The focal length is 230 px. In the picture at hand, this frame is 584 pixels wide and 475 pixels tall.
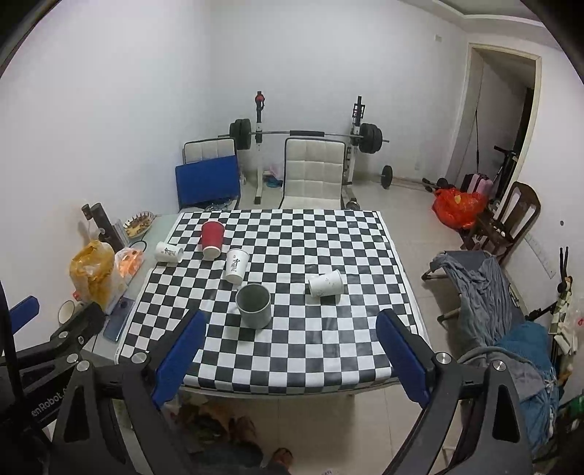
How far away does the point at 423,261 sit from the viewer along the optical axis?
5.745 feet

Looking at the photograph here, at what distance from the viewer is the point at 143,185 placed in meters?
1.034

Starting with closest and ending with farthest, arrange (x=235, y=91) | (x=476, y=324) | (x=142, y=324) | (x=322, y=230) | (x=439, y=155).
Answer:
1. (x=142, y=324)
2. (x=322, y=230)
3. (x=476, y=324)
4. (x=235, y=91)
5. (x=439, y=155)

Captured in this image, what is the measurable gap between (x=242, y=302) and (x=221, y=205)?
1.133 metres

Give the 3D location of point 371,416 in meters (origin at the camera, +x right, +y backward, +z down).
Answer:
(0.441, -0.920, 0.915)

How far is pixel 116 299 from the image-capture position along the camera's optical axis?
1.933ft

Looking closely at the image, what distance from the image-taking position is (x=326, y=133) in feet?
6.896

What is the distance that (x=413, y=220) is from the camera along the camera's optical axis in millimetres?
2182

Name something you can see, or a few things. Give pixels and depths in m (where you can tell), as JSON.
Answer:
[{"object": "grey mug", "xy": [254, 305]}, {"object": "checkered table", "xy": [292, 358], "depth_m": 0.527}, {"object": "printed white cup", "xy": [236, 265], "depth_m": 0.668}, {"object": "red cup", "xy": [212, 239], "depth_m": 0.742}, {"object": "white paper cup", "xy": [326, 283], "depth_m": 0.625}, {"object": "phone", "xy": [118, 320], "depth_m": 0.552}]

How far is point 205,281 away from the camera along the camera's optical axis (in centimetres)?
69.4

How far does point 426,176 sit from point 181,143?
3.070m

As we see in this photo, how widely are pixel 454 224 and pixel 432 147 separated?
1.156m

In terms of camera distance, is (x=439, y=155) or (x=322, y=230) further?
(x=439, y=155)

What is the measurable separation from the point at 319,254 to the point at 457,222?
2139 millimetres

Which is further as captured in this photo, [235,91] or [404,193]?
[404,193]

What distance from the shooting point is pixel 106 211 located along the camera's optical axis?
74.2cm

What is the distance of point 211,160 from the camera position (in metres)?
1.437

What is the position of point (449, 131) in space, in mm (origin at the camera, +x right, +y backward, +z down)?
(2158, -2179, -1581)
